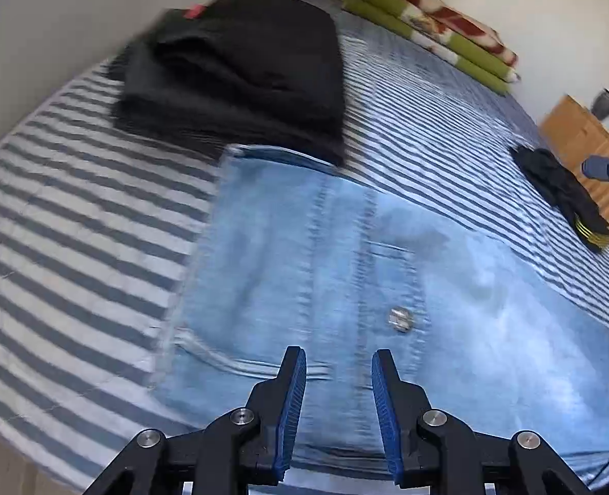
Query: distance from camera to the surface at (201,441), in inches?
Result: 2.9
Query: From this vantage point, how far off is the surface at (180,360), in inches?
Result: 6.7
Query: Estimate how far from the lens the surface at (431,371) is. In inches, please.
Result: 8.0
